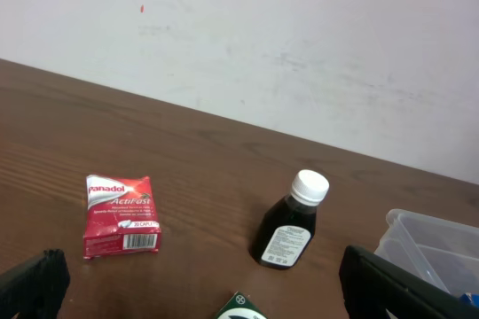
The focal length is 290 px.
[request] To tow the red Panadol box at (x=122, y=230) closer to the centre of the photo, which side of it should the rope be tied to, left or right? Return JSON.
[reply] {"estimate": "right"}
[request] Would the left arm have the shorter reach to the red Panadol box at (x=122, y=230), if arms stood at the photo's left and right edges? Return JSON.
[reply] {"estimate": "yes"}
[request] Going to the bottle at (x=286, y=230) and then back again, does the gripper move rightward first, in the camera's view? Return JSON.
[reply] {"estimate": "yes"}
